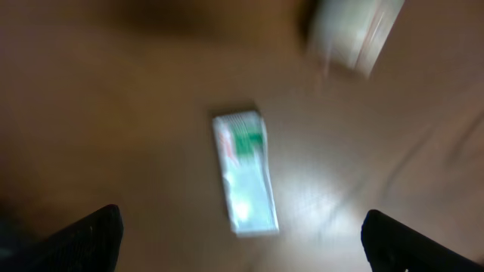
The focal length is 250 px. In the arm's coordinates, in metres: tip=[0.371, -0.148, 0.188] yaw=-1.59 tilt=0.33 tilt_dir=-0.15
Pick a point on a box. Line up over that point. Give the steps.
Box: pixel (244, 173)
Spot straight below the gripper: (235, 147)
Offset right in the picture ≈ 0.011 m
Offset up in the picture ≈ -0.032 m
Picture right, in the arm's axes = (cos(yaw), sin(yaw)) = (cos(-1.59), sin(-1.59)) = (-0.019, -1.000)
Picture up, in the arm's axes = (-sin(yaw), cos(yaw)) = (1.000, -0.019)
Move = offset right * picture right + offset up * picture up = 0.011 * (-0.019, -1.000) + (-0.032) * (1.000, -0.019) = (-0.032, -0.010) m
Target = tip + move = (0.371, -0.148) + (-0.032, -0.010) = (0.339, -0.158) m
Length of the move = sqrt((-0.032)^2 + (-0.010)^2) = 0.034 m
Lined up before moving (within 0.02 m)? 0.034 >= 0.02, so no
